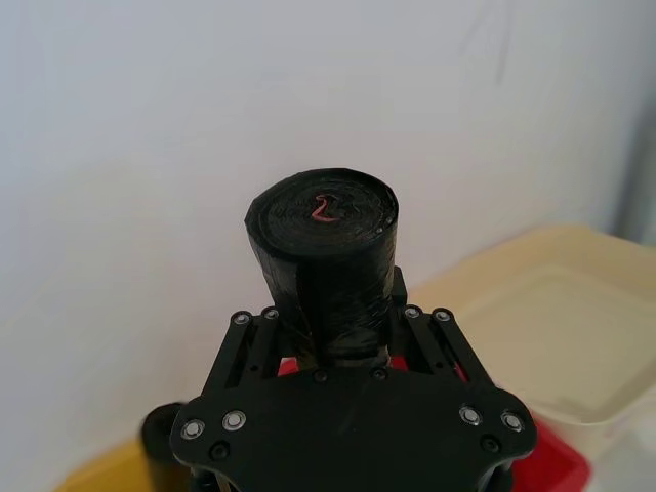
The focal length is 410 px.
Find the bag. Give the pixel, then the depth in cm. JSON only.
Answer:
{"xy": [323, 252], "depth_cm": 11.3}

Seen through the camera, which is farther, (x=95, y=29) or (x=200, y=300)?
(x=200, y=300)

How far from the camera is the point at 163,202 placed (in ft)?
0.963

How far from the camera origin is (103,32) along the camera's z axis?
240mm

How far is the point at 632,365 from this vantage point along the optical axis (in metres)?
0.492

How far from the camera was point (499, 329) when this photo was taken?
1.858 feet

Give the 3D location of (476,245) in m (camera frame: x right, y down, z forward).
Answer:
(0.213, -0.003, 0.574)

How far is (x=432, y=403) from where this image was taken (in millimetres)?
109

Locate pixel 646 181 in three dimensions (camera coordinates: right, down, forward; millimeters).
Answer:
(646, -133, 807)

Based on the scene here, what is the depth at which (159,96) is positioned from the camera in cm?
27.0

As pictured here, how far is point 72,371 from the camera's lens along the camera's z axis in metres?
0.304

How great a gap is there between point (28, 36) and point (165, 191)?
4.51 inches

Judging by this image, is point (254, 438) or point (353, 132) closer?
point (254, 438)

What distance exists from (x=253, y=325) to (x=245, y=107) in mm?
211

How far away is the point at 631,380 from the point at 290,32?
0.530m

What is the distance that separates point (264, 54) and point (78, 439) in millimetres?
343

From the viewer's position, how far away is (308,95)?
0.340 metres

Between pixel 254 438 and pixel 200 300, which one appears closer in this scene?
pixel 254 438
